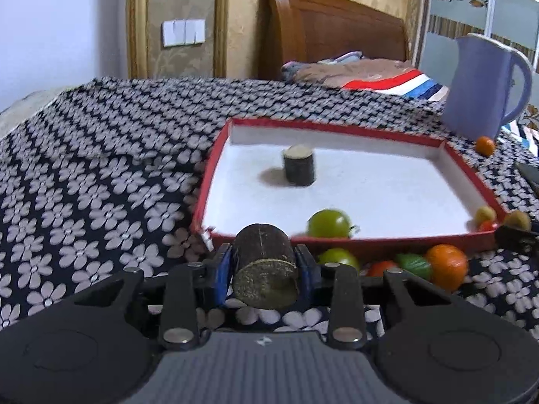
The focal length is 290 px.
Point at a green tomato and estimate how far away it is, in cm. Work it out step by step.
Location: (329, 223)
Edges: (307, 223), (351, 223)
Span in the image = 351 - 307 = 44 px
Real span ~ 3.6 cm
Depth = focal length * real span / span in the image = 290 * 3.6 / 44 = 23.7 cm
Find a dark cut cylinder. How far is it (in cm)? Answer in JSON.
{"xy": [267, 274], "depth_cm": 12.5}
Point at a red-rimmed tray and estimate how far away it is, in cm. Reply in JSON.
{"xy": [408, 190], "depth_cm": 31.5}
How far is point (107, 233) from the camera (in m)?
0.228
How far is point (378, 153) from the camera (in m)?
0.379
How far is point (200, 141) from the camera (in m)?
0.378
